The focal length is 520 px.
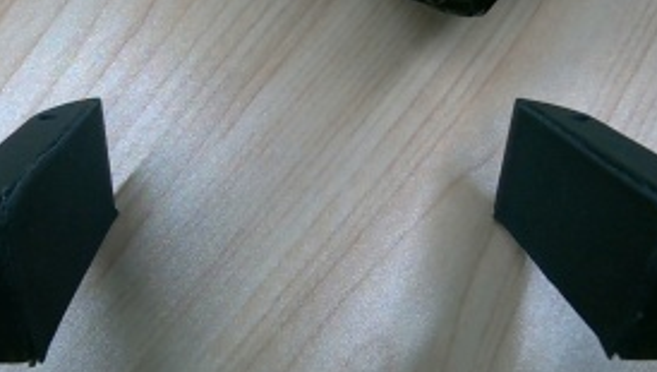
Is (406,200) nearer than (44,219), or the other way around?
(44,219)

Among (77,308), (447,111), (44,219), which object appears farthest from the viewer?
(447,111)

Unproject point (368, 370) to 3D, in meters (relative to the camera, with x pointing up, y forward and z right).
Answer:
(-0.033, 0.096, 0.007)

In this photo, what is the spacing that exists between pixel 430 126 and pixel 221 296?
5.6cm

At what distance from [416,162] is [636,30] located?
0.218 ft

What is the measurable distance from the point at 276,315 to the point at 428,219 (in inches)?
1.38

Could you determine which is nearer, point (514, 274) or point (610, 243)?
point (610, 243)

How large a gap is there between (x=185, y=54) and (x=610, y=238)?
3.48 inches

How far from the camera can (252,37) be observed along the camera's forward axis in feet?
0.385

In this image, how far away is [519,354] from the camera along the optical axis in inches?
3.93

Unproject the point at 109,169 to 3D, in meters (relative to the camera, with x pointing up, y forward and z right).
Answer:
(0.003, 0.094, -0.041)

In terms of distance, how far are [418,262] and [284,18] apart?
2.48 inches

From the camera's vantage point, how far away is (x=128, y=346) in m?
0.092

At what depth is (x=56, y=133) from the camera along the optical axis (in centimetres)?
7.6

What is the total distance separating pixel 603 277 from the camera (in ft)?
0.260

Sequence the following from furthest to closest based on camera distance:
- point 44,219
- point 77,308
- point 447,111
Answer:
point 447,111, point 77,308, point 44,219

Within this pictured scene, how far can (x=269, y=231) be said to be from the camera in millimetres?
102

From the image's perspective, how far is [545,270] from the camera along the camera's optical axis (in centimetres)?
9.1

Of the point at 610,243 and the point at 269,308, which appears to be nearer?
the point at 610,243

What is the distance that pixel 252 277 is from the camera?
0.324ft

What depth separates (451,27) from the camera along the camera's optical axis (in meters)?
0.124

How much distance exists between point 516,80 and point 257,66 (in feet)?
0.191

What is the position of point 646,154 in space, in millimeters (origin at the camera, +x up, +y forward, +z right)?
(5, 79, 45)
